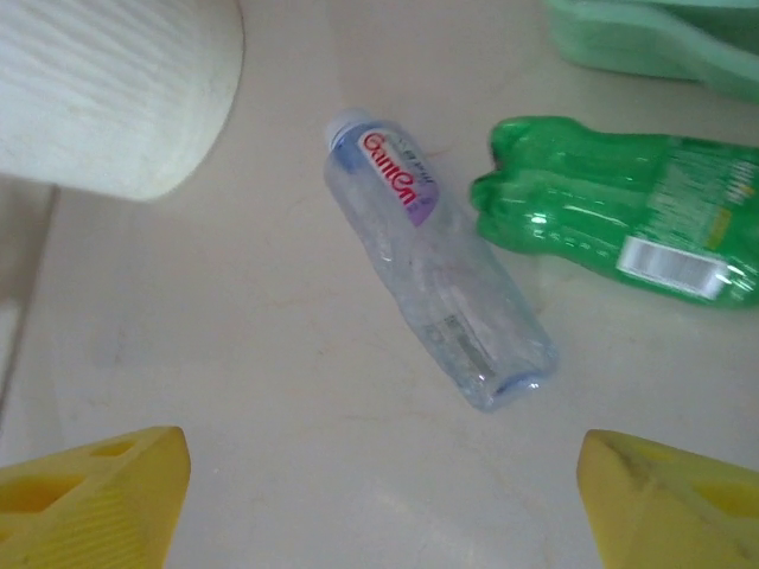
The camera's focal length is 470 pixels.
Which side edge, right or left, would the green bottle near (655, 212) leave the frame through if it took the shortest horizontal path out? Answer: right
Which direction, right or left, would you tug the green bottle near (655, 212) to get it nearer the middle of the image? Answer: left
